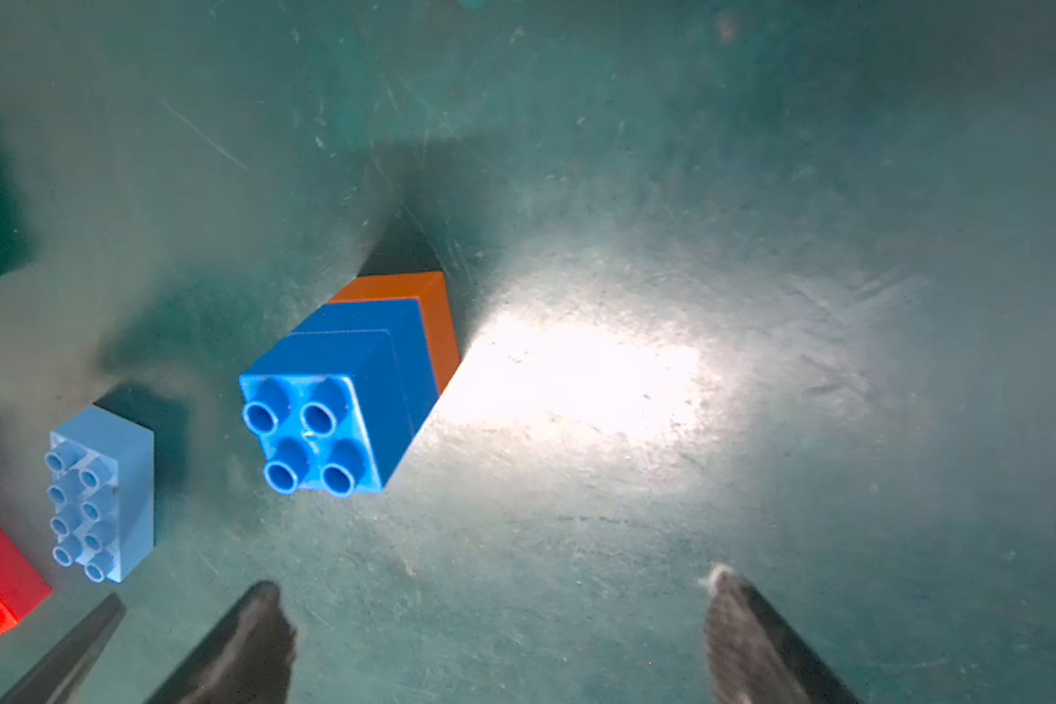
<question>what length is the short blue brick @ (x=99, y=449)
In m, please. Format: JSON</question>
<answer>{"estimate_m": 0.069}</answer>
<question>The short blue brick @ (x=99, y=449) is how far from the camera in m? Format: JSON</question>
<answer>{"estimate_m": 0.246}</answer>
